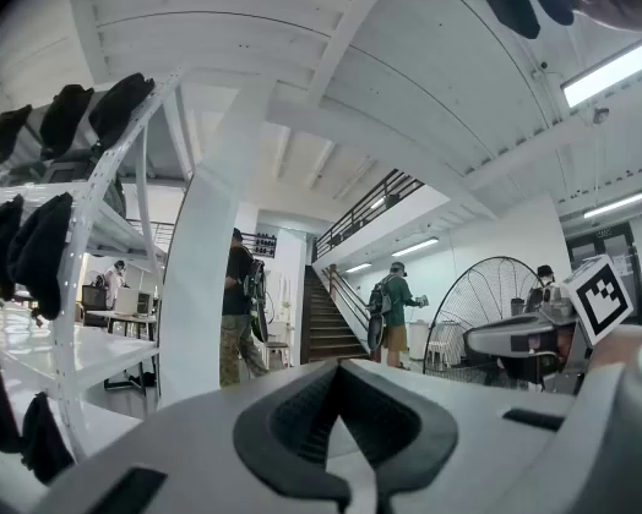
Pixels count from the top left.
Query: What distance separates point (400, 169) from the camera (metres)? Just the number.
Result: 1.697
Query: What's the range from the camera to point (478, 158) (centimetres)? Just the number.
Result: 155.5
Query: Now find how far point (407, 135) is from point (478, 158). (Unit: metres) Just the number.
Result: 0.956
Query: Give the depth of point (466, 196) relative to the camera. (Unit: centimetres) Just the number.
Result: 194.6
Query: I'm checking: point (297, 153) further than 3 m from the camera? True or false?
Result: True.
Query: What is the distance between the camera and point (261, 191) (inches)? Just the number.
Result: 271.7
